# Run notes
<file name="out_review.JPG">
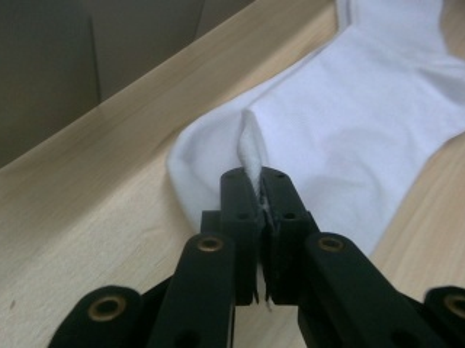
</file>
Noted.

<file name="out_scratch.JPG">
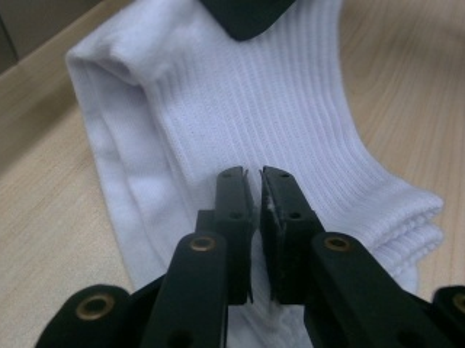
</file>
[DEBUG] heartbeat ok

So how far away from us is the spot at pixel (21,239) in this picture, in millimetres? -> 100
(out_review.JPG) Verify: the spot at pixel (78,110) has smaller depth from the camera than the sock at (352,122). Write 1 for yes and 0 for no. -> 1
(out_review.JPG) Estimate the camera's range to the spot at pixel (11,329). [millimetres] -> 98
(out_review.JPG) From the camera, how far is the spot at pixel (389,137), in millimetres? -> 174
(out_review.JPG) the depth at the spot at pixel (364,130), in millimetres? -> 170
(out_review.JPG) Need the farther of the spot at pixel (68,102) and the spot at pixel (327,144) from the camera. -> spot at pixel (327,144)
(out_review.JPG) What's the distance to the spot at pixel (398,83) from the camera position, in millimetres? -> 192
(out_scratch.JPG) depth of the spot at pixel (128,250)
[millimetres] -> 103
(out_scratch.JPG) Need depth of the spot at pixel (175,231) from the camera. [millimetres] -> 99
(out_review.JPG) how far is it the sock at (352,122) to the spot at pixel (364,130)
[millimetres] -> 8
